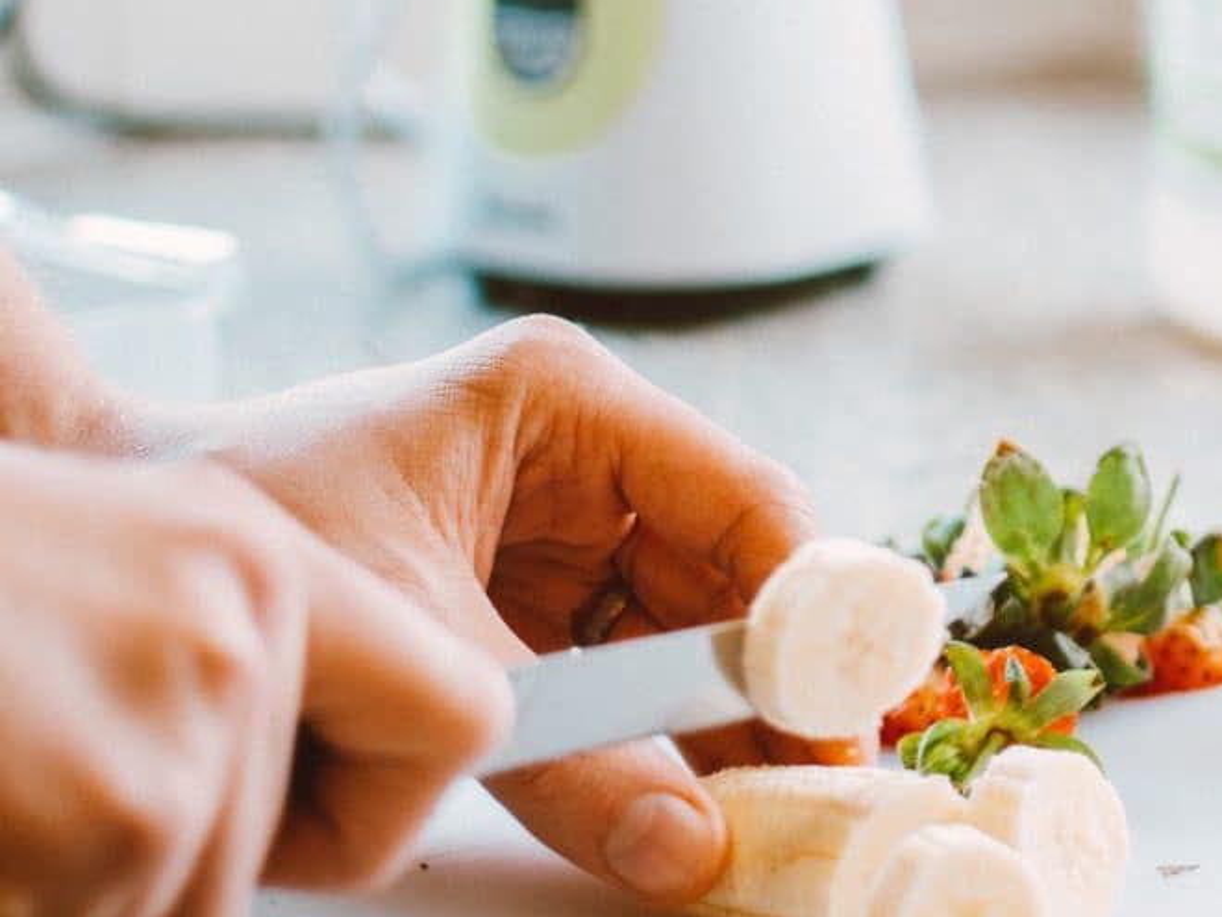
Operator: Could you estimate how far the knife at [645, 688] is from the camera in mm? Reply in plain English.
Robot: About 615 mm from the camera.
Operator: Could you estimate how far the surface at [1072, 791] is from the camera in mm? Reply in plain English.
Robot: About 642 mm from the camera.
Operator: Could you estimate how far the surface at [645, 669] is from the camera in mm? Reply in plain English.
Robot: About 614 mm from the camera.
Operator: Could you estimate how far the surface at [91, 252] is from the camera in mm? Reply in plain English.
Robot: About 892 mm from the camera.
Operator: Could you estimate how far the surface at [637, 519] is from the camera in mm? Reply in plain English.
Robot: About 703 mm from the camera.
